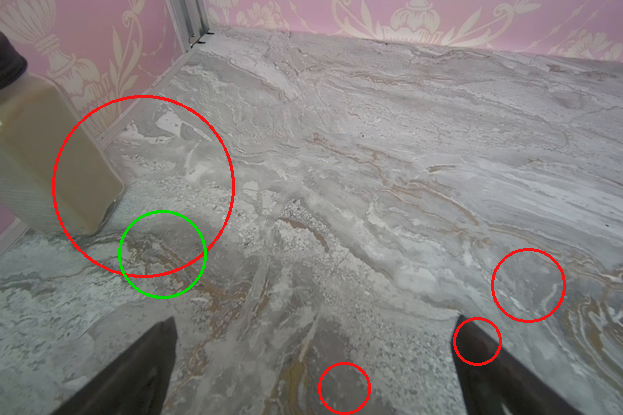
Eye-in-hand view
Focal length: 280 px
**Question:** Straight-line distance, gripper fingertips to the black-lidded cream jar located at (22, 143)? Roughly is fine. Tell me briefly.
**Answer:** 16 cm in a straight line.

